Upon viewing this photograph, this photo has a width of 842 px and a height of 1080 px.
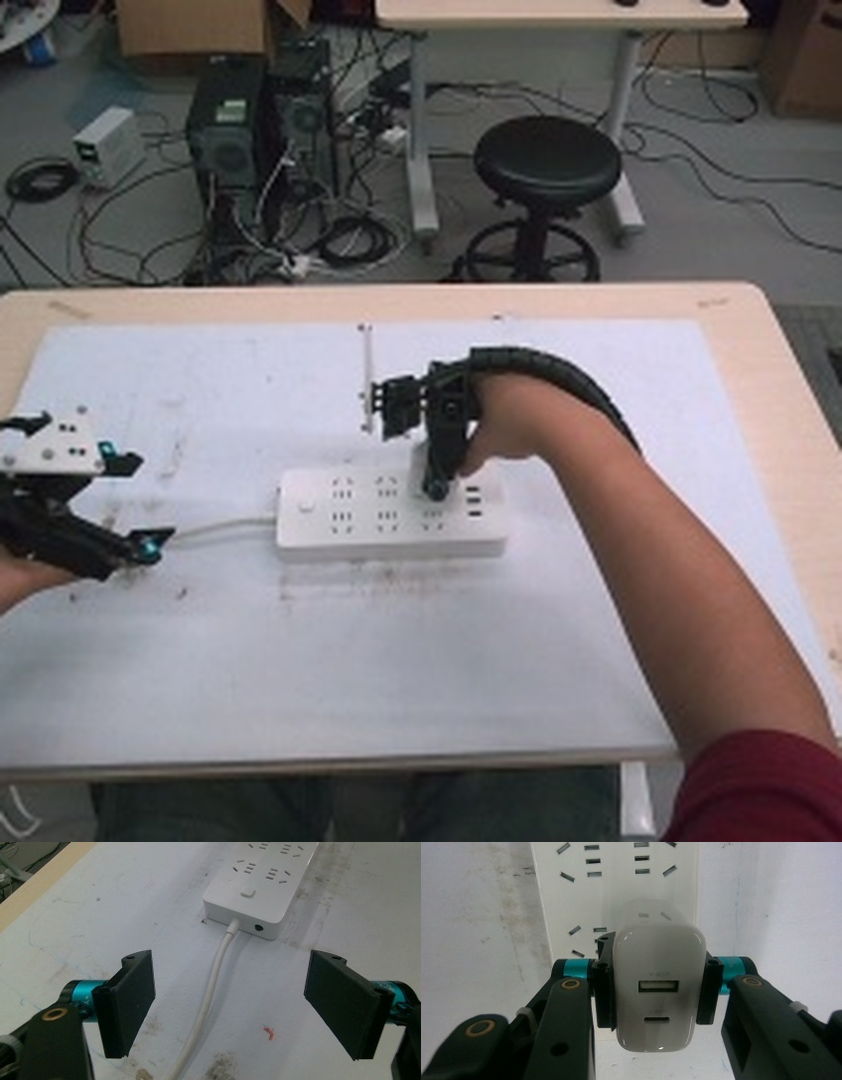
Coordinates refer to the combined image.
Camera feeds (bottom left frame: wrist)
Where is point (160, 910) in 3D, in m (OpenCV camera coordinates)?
(-0.062, -0.062, 0.265)

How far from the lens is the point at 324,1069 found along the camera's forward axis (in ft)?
0.55

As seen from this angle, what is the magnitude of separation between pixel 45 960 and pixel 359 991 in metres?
0.31

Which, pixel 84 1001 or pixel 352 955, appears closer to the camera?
pixel 84 1001

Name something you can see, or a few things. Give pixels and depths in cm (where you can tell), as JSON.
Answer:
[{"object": "cord", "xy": [206, 1004]}, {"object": "strip", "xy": [260, 882], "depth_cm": 22.4}]

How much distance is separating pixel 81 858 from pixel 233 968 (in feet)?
1.01

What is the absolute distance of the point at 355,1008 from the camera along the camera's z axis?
75 millimetres

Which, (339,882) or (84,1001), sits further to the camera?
(339,882)

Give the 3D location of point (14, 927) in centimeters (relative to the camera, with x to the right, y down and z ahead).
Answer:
(-26.5, -4.5, 28.9)

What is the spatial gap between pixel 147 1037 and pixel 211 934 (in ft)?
0.40

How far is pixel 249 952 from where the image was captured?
8.73 inches

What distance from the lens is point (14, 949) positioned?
0.27 meters

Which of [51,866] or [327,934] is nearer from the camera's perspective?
[327,934]

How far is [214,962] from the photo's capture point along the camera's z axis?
0.21 metres

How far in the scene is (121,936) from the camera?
0.26 m

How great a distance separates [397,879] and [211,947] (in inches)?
8.63

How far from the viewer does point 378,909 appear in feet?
0.73

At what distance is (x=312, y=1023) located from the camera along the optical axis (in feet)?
0.60
